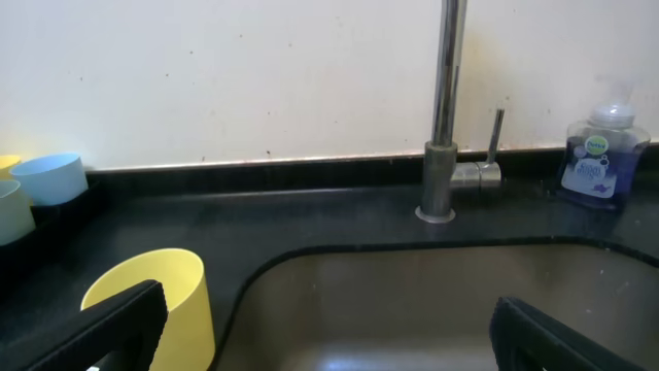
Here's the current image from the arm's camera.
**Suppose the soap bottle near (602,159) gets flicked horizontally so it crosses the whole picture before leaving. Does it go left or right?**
Left.

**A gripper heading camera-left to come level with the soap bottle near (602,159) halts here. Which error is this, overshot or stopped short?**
Overshot.

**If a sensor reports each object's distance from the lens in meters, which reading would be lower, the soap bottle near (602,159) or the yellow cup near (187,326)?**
The yellow cup.

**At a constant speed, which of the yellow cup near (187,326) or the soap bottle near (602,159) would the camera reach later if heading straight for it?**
The soap bottle.

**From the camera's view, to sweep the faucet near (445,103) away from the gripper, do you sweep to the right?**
Yes.

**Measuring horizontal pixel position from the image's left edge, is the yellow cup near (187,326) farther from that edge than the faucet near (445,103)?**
No.

